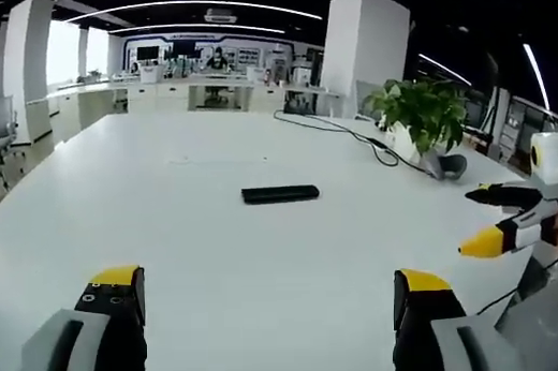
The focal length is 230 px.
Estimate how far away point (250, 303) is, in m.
0.215
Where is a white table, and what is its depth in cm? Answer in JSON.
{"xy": [185, 237], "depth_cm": 29.8}
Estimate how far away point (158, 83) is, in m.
2.346
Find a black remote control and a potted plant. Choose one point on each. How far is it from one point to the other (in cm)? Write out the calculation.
Black remote control: pixel (281, 194), depth ≈ 42.4 cm
Potted plant: pixel (422, 114), depth ≈ 59.7 cm
Offset in the image plane ≈ 50.3 cm
Depth offset = 59.7 − 42.4 = 17.3 cm
Distance = √(offset in the image plane² + depth offset²) = √(50.3² + 17.3²) = 53.2 cm
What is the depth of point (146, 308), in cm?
18.0
